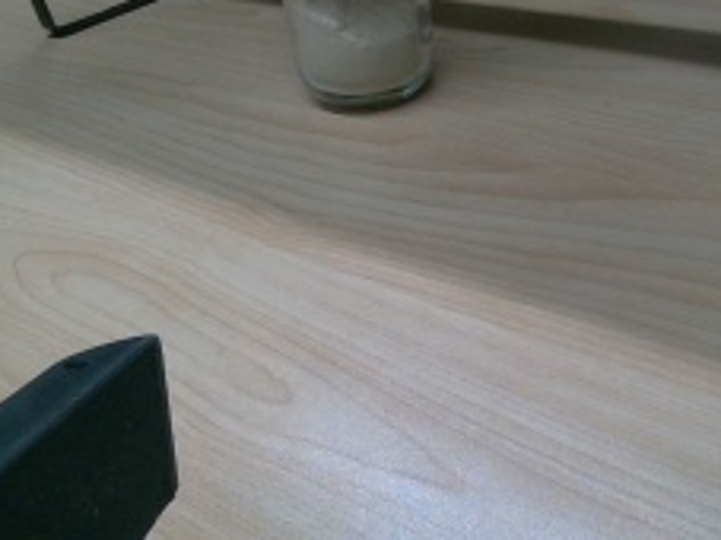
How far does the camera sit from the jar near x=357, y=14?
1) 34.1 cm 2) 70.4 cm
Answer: 1
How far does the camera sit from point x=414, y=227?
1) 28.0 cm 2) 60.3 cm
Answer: 1
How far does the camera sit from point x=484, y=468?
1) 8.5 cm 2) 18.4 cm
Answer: 2
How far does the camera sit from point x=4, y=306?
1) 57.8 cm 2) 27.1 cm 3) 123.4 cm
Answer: 2
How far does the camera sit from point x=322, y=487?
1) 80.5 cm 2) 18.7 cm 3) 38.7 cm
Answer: 2
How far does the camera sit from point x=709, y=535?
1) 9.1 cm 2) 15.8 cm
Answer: 2
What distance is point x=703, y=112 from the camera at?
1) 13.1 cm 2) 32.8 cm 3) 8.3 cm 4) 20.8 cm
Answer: 2
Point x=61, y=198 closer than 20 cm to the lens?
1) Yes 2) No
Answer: 2
